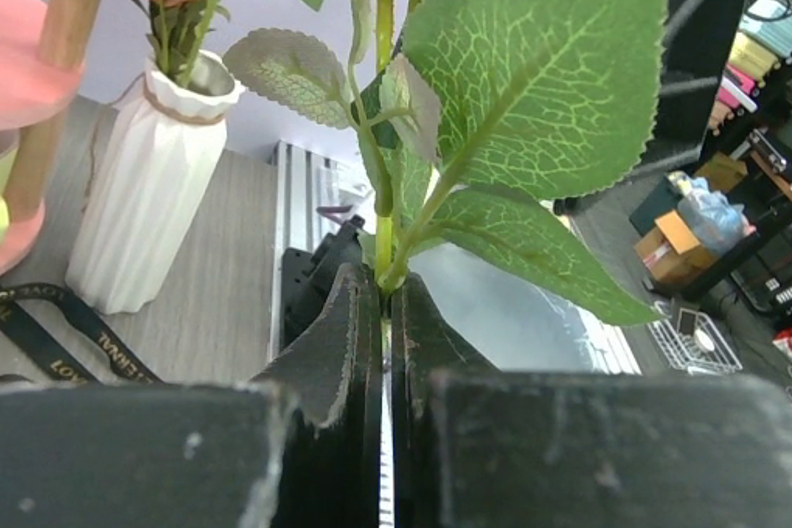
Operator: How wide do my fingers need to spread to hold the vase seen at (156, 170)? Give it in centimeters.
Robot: 7.5 centimeters
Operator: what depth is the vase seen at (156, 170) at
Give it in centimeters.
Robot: 43.9 centimeters
